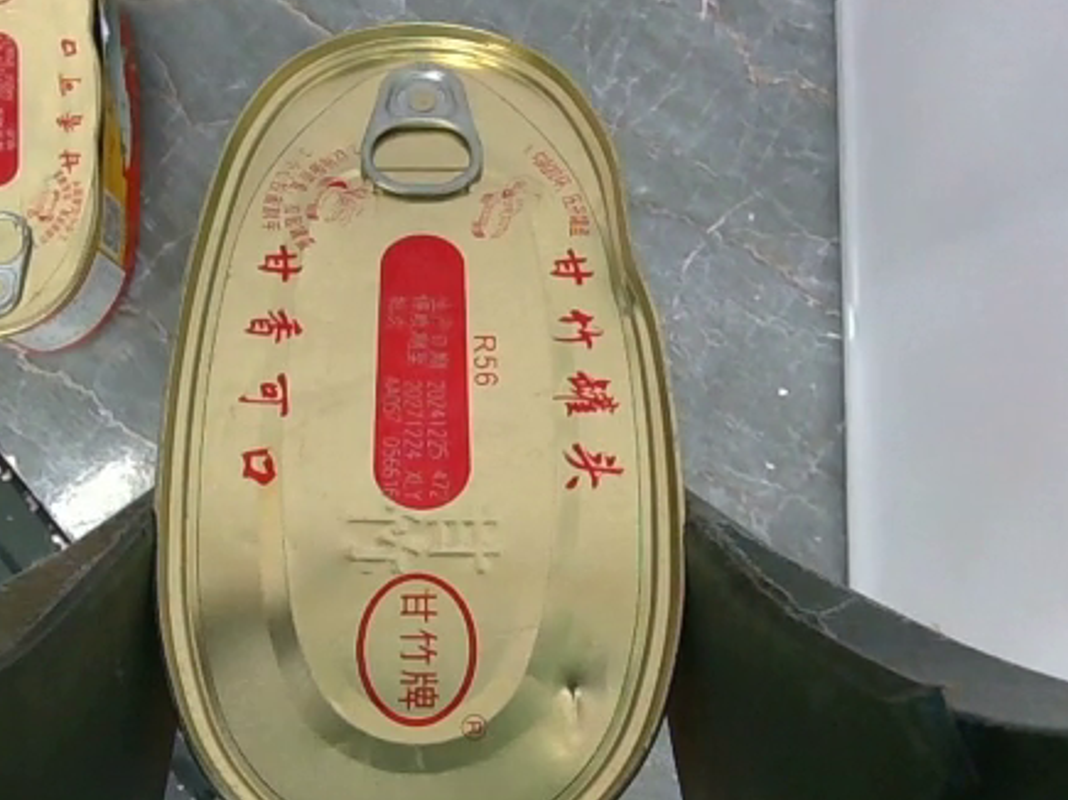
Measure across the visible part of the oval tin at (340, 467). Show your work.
Physical size ~ 7.1 cm
Edge pixels: (160, 467), (676, 467)
Apparent size = 676 - 160 = 516 px
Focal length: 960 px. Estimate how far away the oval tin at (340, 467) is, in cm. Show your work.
Distance from the camera = focal length * physical size / apparent size = 960 * 7.1 / 516 = 13.2 cm
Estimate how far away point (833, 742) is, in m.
0.082
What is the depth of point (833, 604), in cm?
9.6
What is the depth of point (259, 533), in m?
0.128
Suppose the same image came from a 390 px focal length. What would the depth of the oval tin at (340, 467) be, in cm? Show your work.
Distance from the camera = focal length * physical size / apparent size = 390 * 7.1 / 516 = 5.4 cm
